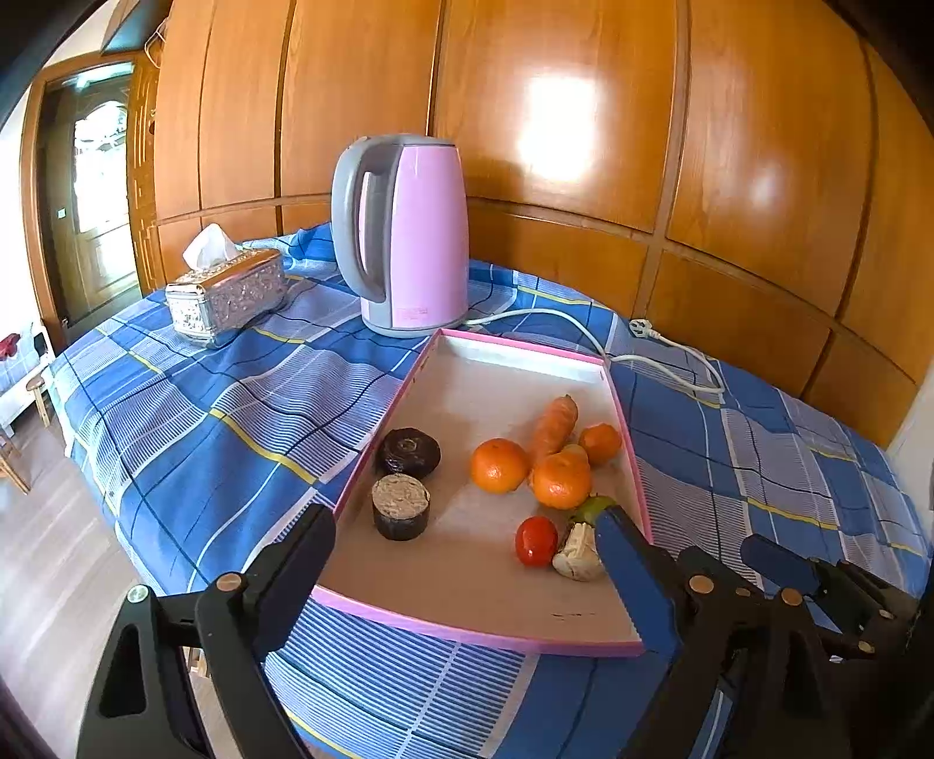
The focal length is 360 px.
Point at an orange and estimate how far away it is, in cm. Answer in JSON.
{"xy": [497, 462], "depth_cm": 23.0}
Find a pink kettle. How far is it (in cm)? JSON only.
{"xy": [397, 193], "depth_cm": 32.4}
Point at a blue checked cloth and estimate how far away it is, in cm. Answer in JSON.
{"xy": [202, 452], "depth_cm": 24.5}
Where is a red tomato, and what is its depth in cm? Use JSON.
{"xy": [536, 536], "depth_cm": 19.6}
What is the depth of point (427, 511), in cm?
20.5
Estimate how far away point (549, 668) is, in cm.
15.0
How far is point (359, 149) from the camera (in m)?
0.265
